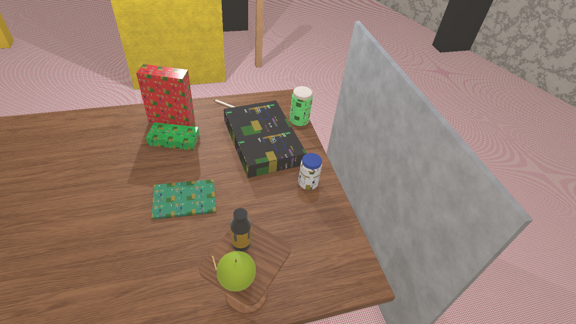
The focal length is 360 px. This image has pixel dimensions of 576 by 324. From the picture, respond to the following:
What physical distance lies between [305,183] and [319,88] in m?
1.741

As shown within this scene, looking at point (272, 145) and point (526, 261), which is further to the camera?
point (526, 261)

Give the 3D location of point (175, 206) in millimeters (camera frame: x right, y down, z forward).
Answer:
(-347, 137, 1123)

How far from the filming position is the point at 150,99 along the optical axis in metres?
1.315

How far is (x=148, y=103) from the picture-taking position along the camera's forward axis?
1.331 m

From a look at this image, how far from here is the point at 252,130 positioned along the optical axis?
1319 millimetres

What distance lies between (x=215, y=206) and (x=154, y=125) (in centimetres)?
42.6

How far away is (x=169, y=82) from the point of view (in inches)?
49.33

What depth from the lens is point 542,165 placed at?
2389 mm

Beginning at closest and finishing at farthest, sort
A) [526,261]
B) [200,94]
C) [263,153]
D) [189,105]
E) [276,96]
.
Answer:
[263,153] < [189,105] < [276,96] < [526,261] < [200,94]

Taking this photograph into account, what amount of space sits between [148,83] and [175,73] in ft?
0.340

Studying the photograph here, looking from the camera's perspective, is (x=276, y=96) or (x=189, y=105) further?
(x=276, y=96)

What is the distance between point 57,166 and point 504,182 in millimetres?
2345

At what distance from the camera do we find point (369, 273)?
1.028m

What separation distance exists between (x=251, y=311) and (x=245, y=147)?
54.6 cm

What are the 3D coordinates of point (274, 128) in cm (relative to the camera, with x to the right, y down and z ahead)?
(-4.8, -12.1, 133.6)

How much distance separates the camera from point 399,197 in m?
1.337

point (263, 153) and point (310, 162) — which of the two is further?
point (263, 153)

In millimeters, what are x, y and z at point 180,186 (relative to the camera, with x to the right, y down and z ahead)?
(-348, 78, 1180)

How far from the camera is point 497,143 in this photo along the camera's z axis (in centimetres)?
251.0

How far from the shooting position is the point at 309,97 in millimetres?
1360

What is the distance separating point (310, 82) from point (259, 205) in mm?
1871

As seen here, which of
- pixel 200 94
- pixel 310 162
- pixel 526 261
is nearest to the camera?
pixel 310 162
